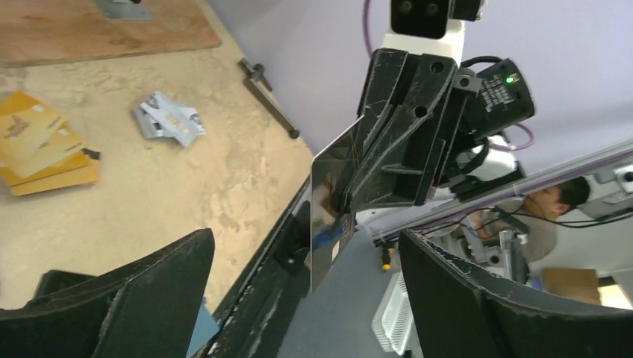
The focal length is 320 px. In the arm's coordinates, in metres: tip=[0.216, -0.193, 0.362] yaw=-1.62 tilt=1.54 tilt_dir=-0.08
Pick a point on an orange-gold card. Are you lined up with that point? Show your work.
Orange-gold card: pixel (31, 119)
Going straight down, the gripper lands at: (51, 348)
Gap right in the picture ≈ -0.132 m
Gap up in the picture ≈ 0.219 m
Picture right, in the arm's axes = (cos(yaw), sin(yaw)) = (cos(-1.62), sin(-1.62)) = (-0.049, -0.999)
Picture up, in the arm's axes = (-sin(yaw), cos(yaw)) = (0.999, -0.049)
Move = gap right × picture right + gap up × picture up = -0.132 × (-0.049, -0.999) + 0.219 × (0.999, -0.049) = (0.225, 0.121) m
Goal = tip + move = (0.216, -0.193) + (0.225, 0.121) = (0.441, -0.072) m
Distance to move = √(0.225² + 0.121²) = 0.255 m
Lined up (within 0.02 m)? 0.255 ≥ 0.02, so no
